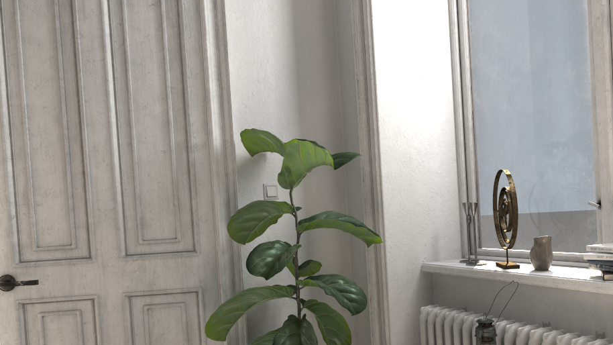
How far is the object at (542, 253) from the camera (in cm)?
241.5
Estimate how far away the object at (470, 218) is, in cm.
287.5
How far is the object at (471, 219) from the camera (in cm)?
274.4
